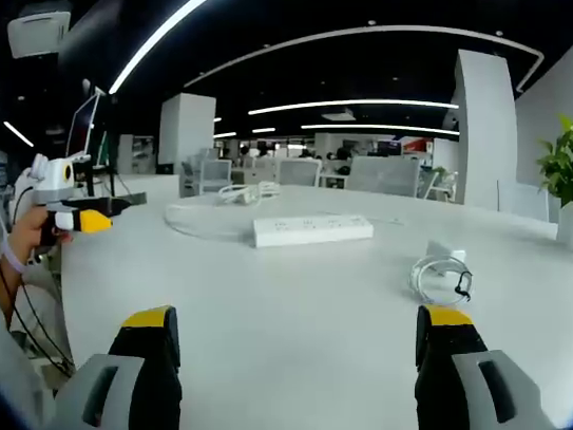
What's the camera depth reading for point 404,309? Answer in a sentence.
Point 404,309 sits about 0.17 metres away.
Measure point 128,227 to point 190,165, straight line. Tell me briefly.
Best guess: 3.85 metres.
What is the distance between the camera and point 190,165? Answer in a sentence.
That's 3.82 metres.
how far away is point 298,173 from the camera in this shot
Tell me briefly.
2.08 metres.
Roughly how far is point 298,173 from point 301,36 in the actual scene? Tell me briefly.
roughly 1.93 metres
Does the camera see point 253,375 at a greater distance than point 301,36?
no
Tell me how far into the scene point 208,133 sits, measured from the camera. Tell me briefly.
Estimated at 4.53 metres.
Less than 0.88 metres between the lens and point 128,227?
yes
